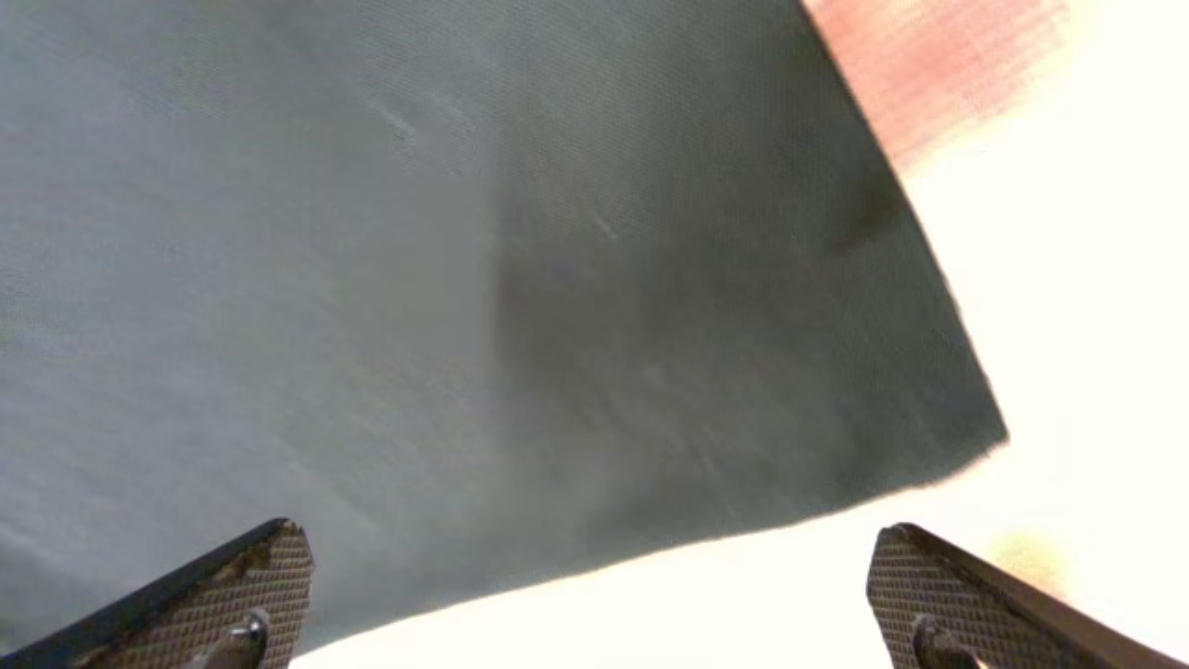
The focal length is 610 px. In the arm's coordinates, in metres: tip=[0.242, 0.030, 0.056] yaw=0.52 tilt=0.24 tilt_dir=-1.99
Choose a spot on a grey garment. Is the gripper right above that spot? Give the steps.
Grey garment: pixel (472, 287)
Going straight down, the gripper lands at: (641, 332)
Gap right in the picture ≈ -0.044 m
Gap up in the picture ≈ 0.008 m
Picture right, in the arm's axes = (cos(yaw), sin(yaw)) = (cos(0.52), sin(0.52)) = (0.868, 0.497)
Picture up, in the arm's axes = (-sin(yaw), cos(yaw)) = (-0.497, 0.868)
Move = gap right · picture right + gap up · picture up = -0.044 · (0.868, 0.497) + 0.008 · (-0.497, 0.868) = (-0.042, -0.015) m
Goal = tip + move = (0.242, 0.030) + (-0.042, -0.015) = (0.200, 0.015) m
Distance to move = √((-0.042)² + (-0.015)²) = 0.045 m
Lined up (within 0.02 m)? 0.045 ≥ 0.02, so no
